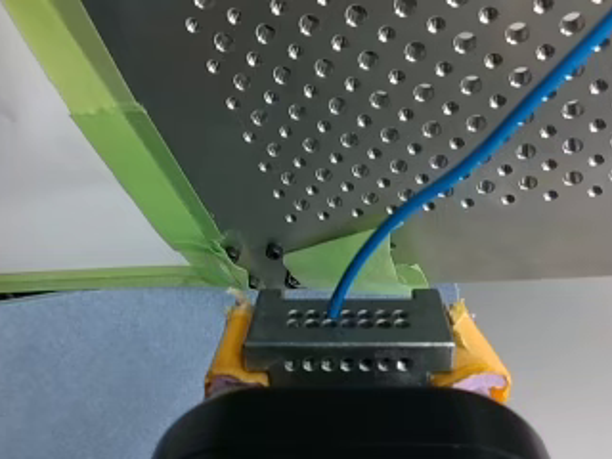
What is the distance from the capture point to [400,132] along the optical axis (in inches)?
10.81

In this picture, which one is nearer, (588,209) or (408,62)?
(408,62)

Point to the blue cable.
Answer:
[465, 163]

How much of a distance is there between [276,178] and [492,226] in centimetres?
12.1

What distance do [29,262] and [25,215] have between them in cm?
6.4

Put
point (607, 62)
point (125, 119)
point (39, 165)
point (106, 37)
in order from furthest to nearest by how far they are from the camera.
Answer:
point (39, 165) > point (125, 119) > point (106, 37) > point (607, 62)

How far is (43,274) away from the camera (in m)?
0.459

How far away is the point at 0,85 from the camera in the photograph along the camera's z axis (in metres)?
0.307

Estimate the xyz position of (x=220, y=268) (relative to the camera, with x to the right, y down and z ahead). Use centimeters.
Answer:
(-5.7, 2.7, 39.2)

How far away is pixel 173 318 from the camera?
18.46 inches

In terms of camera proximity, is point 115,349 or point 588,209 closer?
point 588,209

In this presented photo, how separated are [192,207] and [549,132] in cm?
20.3

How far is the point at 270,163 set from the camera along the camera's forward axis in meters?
0.308

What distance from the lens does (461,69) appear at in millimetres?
243

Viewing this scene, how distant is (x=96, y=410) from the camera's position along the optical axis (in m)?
0.542

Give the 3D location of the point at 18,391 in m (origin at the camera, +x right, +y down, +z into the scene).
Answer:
(-0.264, 0.149, 0.543)

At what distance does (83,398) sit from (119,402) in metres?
0.034

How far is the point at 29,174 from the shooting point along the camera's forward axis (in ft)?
1.189
